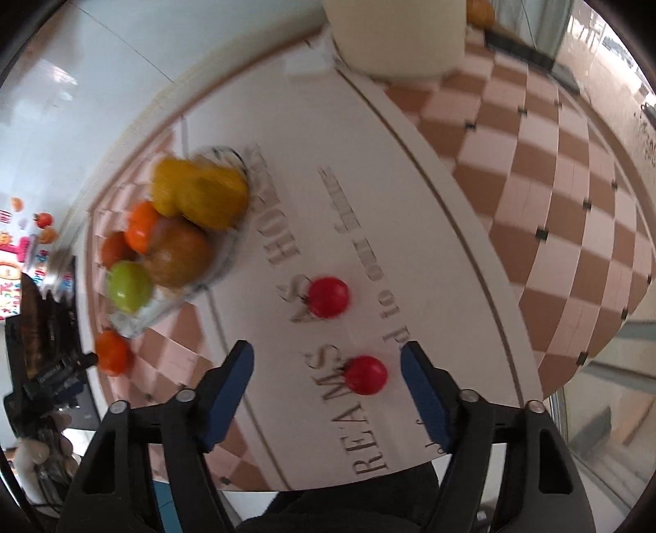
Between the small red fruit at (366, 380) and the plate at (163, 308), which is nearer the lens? the small red fruit
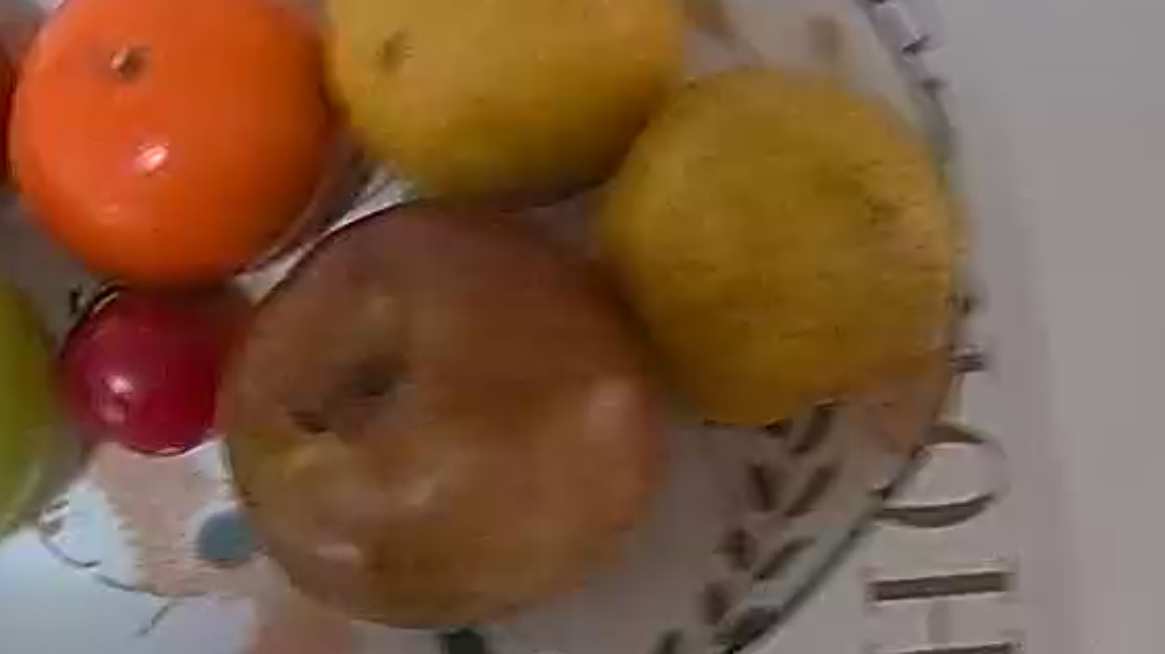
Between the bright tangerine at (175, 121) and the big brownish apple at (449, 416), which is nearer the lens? the big brownish apple
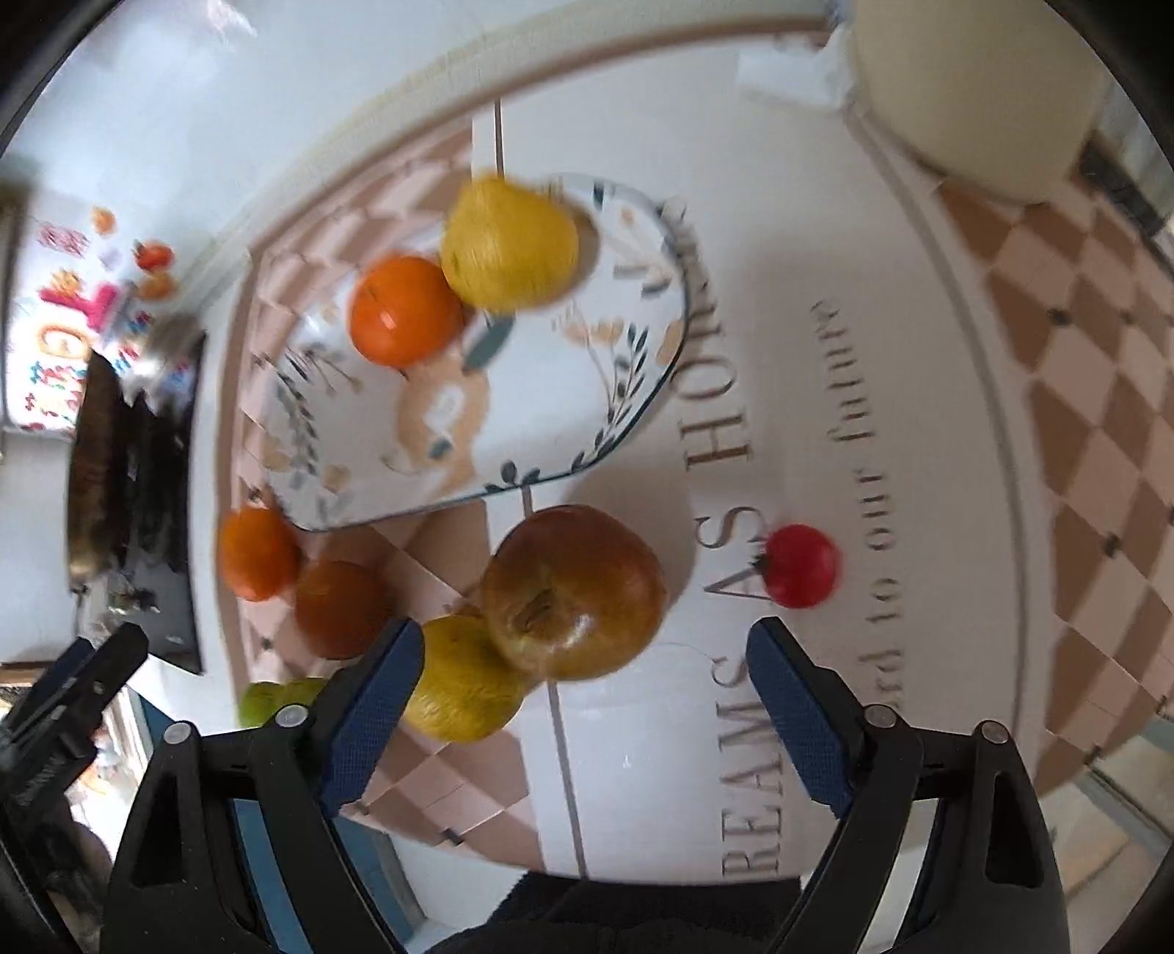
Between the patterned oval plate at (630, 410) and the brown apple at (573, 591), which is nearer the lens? the brown apple
